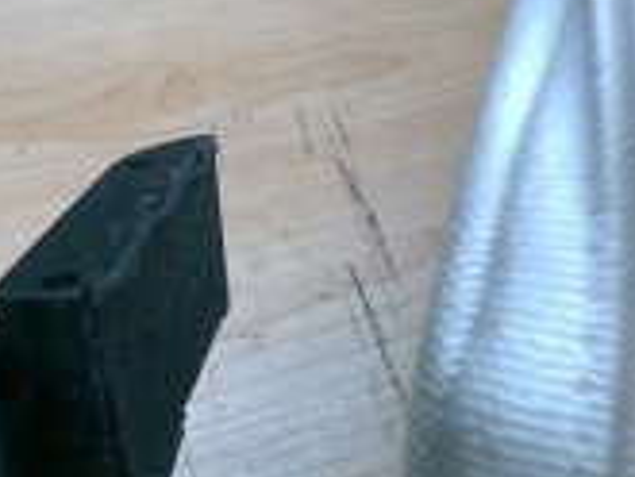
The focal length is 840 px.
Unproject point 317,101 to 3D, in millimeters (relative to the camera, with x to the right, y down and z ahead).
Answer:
(1, -34, 207)

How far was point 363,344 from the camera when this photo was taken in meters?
0.166

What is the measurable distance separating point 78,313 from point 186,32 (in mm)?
158

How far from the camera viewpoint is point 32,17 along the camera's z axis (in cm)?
22.2

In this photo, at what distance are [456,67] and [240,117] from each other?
59mm

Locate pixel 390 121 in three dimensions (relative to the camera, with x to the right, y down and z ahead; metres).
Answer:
(0.018, -0.029, 0.204)

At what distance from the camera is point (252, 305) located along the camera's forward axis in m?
0.171

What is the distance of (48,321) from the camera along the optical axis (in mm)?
75

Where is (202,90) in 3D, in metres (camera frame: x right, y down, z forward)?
(-0.027, -0.036, 0.208)

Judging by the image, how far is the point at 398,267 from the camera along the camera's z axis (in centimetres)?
17.7

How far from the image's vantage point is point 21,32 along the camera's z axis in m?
0.218

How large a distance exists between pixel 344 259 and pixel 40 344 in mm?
106

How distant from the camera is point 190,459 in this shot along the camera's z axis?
152mm

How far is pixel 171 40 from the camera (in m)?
0.219

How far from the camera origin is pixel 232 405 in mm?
158

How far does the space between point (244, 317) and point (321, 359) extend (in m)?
0.018
